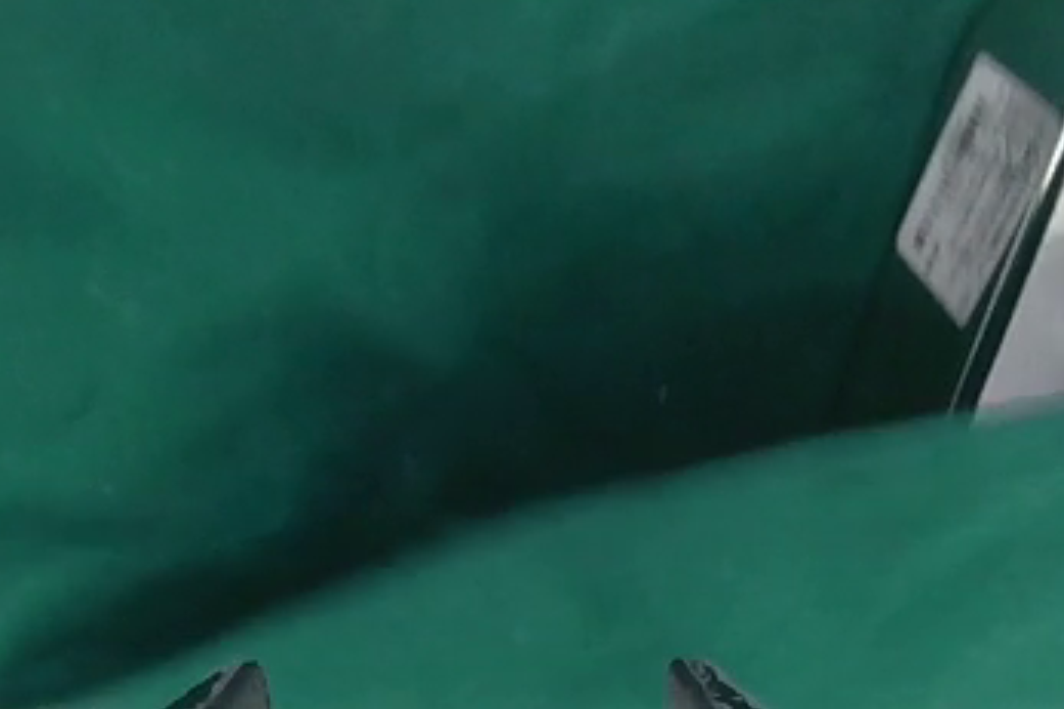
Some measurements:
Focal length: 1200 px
The camera is separated from the white label seen at (976, 194) by 219 mm.
Judging from the image, the white label seen at (976, 194) is about 40 mm long.
The z-distance from the camera to the dark green cloth seen at (179, 179) is 199 mm.
